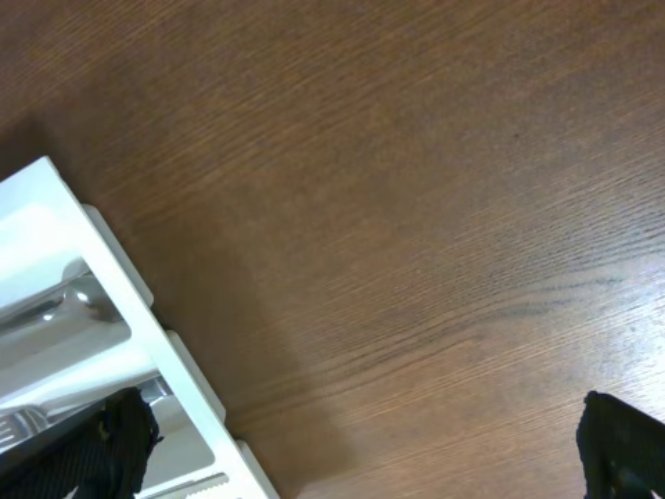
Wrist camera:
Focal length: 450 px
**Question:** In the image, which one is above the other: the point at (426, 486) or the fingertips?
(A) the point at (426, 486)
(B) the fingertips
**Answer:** (B)

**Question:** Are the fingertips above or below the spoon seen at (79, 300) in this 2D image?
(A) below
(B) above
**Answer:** (A)

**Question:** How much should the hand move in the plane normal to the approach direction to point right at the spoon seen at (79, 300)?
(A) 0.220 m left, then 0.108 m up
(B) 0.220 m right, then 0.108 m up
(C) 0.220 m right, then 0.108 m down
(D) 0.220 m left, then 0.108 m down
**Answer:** (D)

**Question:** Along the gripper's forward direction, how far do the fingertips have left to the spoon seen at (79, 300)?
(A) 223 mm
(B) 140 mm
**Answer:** (A)

